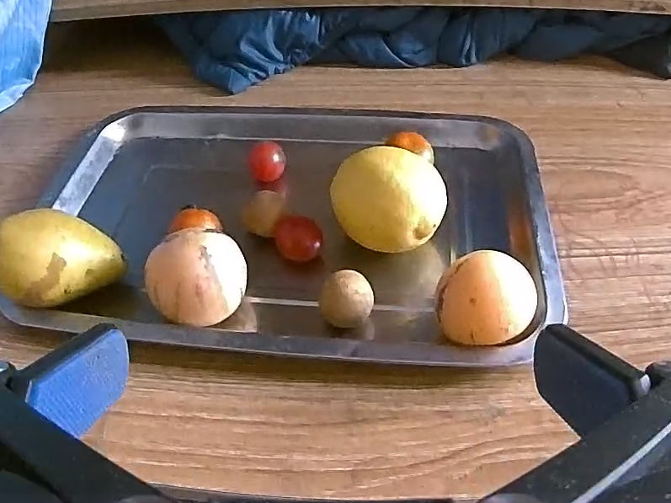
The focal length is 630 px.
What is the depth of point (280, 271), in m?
0.338
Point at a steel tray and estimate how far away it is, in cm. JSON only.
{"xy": [152, 162], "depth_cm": 42.0}
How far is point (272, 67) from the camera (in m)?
0.503
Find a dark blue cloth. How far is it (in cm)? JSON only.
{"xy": [231, 51], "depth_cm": 49.2}
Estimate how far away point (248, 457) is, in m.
0.249
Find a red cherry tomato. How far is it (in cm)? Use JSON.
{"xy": [297, 238], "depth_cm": 33.3}
